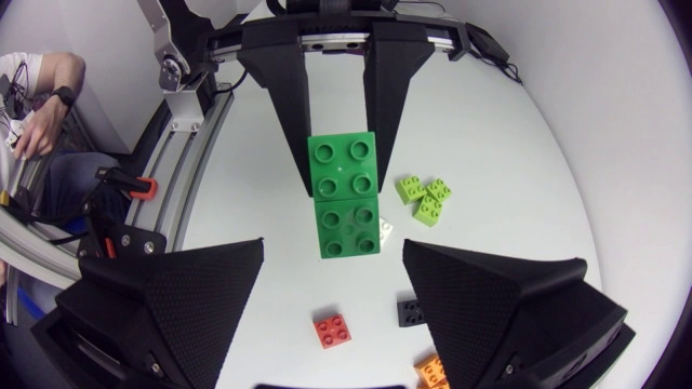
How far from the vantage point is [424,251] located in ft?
0.302

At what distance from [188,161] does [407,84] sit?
28.6 cm

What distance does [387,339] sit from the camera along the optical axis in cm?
23.7

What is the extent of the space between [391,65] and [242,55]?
0.071 meters

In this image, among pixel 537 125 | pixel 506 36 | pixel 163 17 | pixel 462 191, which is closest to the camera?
pixel 163 17

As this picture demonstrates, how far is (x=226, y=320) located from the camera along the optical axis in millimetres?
72

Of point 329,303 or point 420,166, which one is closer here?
point 329,303

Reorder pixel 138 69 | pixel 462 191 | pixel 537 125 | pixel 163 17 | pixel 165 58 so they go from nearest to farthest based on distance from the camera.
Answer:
pixel 163 17
pixel 165 58
pixel 462 191
pixel 537 125
pixel 138 69

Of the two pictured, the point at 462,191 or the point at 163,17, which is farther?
the point at 462,191

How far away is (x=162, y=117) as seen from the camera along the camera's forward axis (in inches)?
50.93

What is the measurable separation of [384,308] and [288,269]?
12.1cm

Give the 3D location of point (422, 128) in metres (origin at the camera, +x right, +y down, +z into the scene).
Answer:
(0.156, -0.099, 0.424)

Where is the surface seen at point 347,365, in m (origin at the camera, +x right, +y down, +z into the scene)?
(0.012, 0.203, 0.216)

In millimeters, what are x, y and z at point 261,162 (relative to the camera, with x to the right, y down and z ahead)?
(-107, -28, 339)

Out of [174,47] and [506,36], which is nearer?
[174,47]

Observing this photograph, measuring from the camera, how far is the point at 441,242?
31.0cm

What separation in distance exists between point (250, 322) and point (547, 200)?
1.921 ft

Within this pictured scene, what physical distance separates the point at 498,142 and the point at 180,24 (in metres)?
0.604

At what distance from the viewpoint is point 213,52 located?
11.7 cm

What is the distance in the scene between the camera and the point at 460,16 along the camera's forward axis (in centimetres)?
101.3

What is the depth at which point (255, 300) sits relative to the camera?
0.797ft

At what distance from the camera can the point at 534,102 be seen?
0.621 meters

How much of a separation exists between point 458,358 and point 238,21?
2891 mm
